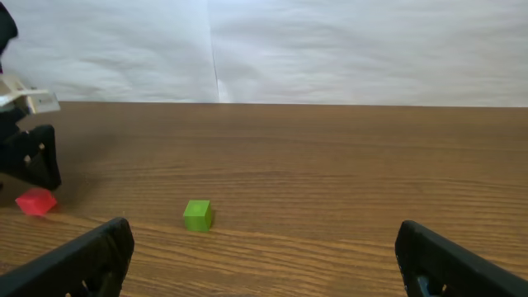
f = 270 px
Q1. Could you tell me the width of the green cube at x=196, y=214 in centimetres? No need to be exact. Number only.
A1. 3

